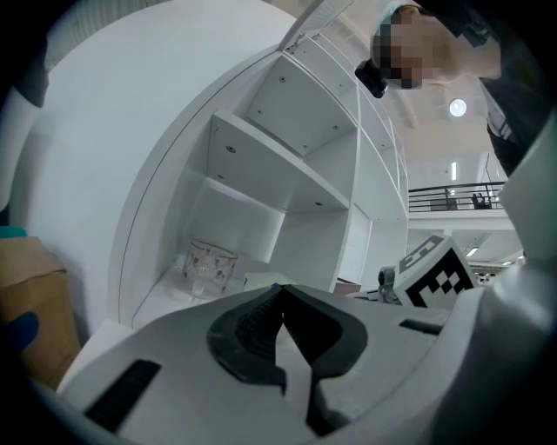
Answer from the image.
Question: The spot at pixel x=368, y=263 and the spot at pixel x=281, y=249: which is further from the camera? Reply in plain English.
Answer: As for the spot at pixel x=368, y=263 and the spot at pixel x=281, y=249, the farther away is the spot at pixel x=368, y=263.

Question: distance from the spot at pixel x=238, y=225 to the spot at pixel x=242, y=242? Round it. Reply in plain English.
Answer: The straight-line distance between the spot at pixel x=238, y=225 and the spot at pixel x=242, y=242 is 2in.

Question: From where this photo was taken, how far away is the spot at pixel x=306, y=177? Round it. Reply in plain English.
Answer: The z-distance from the camera to the spot at pixel x=306, y=177 is 7in.

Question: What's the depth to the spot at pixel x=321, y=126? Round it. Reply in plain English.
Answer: Looking through the camera, the spot at pixel x=321, y=126 is about 12in away.

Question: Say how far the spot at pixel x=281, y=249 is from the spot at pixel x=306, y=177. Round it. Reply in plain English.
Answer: In the real scene, the spot at pixel x=281, y=249 and the spot at pixel x=306, y=177 are separated by 9in, point to point.

